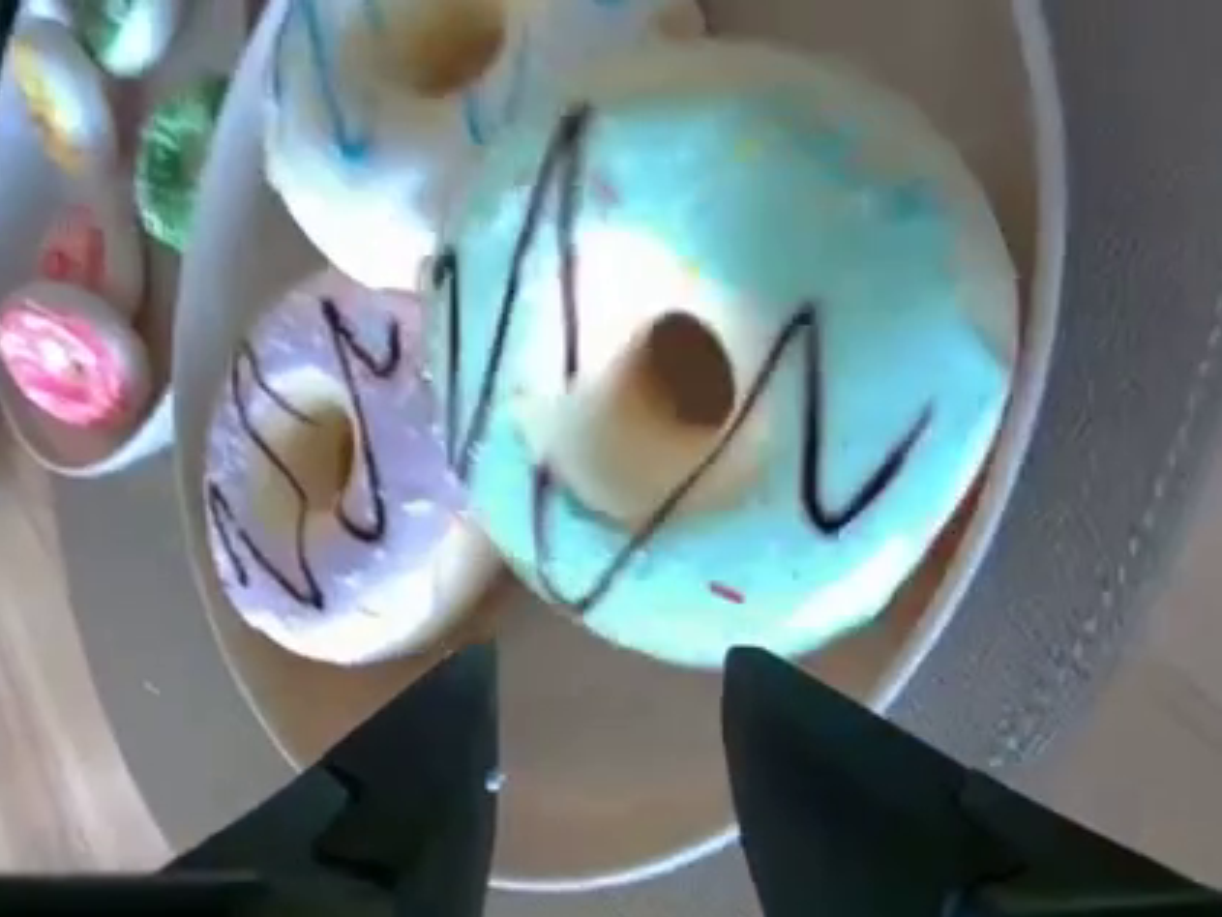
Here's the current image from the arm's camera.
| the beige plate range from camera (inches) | 7 |
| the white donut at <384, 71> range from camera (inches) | 7 |
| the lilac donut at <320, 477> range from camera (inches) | 8 |
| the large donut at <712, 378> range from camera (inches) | 5 |
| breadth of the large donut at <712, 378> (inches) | 3 |
